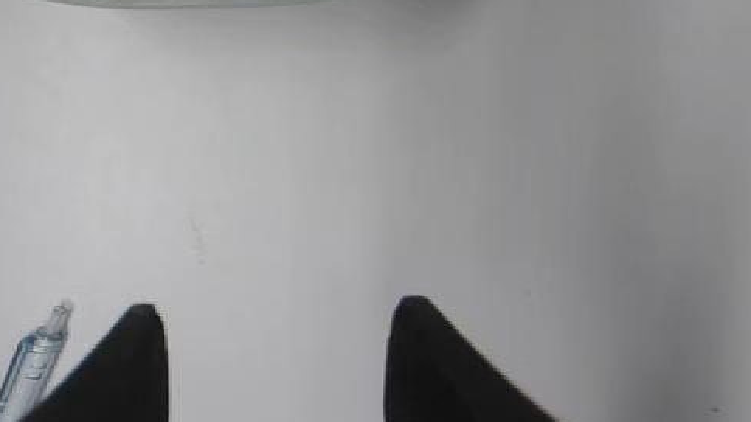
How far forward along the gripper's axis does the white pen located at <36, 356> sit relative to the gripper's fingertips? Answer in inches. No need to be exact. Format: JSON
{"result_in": 6}
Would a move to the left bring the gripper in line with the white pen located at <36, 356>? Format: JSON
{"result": true}
